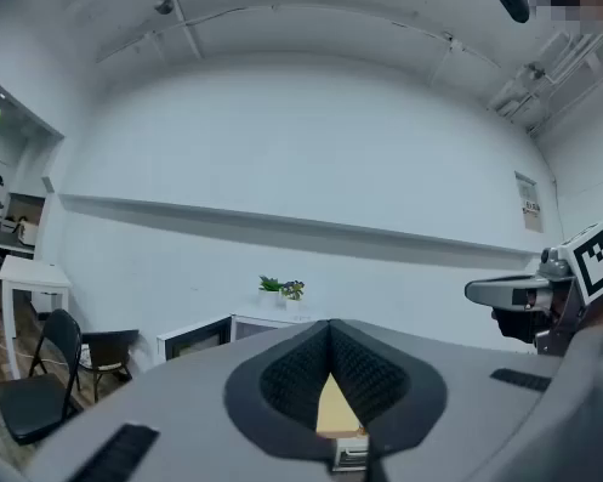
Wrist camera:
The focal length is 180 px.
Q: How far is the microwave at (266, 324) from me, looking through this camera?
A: 768 mm
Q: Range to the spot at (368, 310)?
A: 1052 mm
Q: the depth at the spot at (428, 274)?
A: 1060 mm
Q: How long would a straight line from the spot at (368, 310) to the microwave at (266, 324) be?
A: 636 mm
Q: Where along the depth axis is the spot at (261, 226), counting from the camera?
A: 1158 mm
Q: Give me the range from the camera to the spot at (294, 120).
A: 1091 mm
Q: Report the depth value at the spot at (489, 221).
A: 929 mm
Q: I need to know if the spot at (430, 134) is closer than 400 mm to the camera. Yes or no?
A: No
